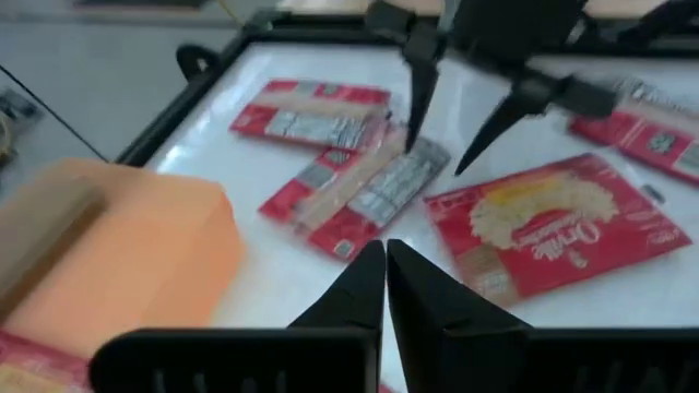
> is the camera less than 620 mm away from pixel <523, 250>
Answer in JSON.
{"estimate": true}
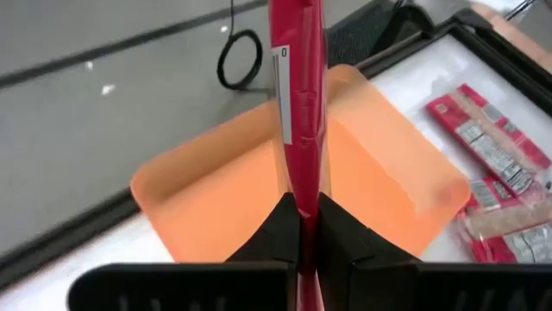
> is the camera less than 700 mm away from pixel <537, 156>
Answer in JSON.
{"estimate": true}
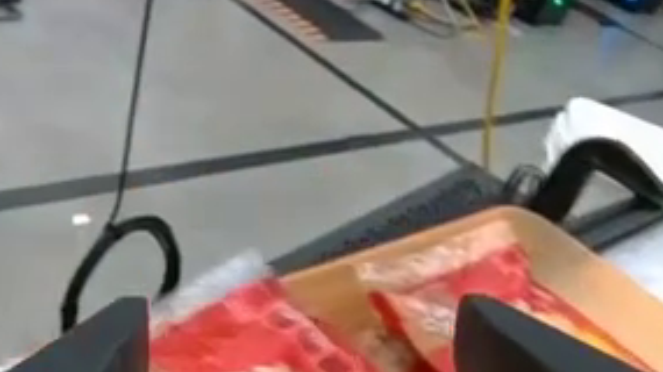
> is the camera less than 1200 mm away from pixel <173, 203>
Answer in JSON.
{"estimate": false}
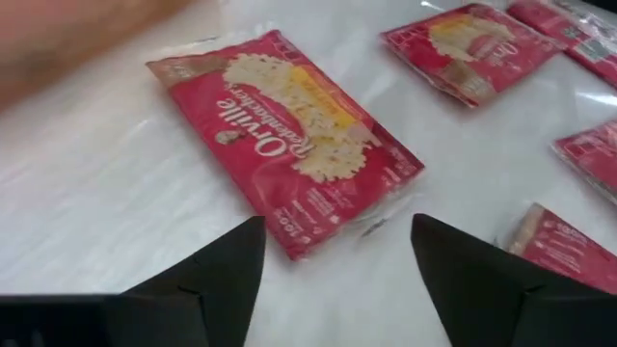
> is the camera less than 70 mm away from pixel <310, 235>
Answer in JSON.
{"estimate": false}
